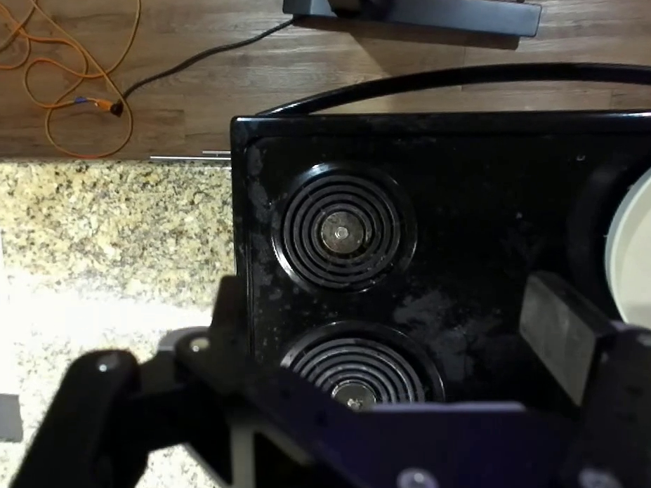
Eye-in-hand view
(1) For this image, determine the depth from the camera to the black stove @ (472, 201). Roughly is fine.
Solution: Approximately 0.58 metres.
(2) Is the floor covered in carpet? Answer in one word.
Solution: No
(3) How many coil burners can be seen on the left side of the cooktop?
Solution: There are two coil burners visible on the left side.
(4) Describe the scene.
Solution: A black electric stove with coil burners is seen from above, next to a speckled granite-like countertop. A pale round item is partly visible on the right side, and an orange cord lies on the wood-look floor. Dark gripper parts cover the lower part of the view.
